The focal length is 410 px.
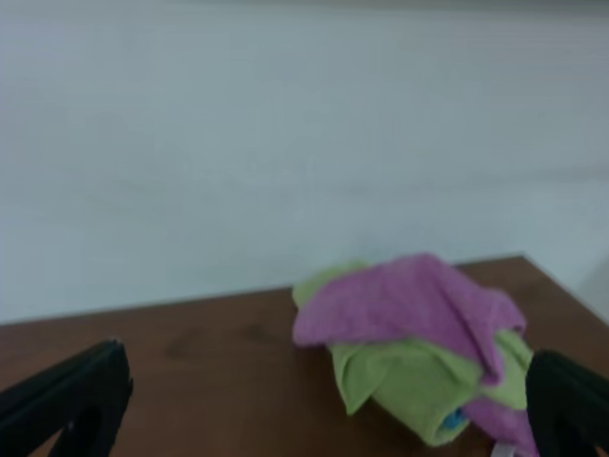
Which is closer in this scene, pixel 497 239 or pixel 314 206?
pixel 314 206

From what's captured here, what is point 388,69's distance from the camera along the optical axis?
505 mm

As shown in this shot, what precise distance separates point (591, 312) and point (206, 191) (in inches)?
20.95

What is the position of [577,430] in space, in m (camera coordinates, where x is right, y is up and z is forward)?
(0.053, -0.039, 0.076)

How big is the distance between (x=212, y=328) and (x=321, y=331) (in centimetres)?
14.8

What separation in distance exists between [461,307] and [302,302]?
0.224 metres

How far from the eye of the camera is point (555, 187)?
2.111 feet

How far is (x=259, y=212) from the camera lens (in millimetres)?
556

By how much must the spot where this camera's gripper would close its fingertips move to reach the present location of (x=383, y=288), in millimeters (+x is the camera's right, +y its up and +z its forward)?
(75, -26, 315)

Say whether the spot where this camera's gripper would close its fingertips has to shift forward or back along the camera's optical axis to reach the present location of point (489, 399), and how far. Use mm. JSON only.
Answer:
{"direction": "forward", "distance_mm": 269}

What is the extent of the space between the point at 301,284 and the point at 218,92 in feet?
0.861

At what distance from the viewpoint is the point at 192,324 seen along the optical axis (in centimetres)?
51.3

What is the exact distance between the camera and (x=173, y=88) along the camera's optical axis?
0.465 m

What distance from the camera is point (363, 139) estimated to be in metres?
0.540

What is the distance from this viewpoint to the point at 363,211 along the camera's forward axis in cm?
59.1

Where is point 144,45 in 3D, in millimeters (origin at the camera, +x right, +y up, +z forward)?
(-169, 194, 441)

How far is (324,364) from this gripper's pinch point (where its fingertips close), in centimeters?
37.9

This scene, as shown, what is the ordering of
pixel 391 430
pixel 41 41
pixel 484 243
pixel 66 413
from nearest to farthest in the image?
pixel 66 413, pixel 391 430, pixel 41 41, pixel 484 243

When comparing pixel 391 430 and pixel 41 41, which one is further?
pixel 41 41

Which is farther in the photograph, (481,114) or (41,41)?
(481,114)

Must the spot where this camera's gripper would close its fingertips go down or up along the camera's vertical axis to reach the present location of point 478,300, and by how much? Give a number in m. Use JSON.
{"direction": "down", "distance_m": 0.030}

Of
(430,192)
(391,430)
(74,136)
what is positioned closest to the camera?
(391,430)

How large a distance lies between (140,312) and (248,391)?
19.0 centimetres

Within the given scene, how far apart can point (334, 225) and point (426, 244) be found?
0.161m

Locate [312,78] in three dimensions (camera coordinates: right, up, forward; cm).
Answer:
(1.1, 18.0, 49.2)

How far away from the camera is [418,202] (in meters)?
0.603

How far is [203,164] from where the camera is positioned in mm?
511
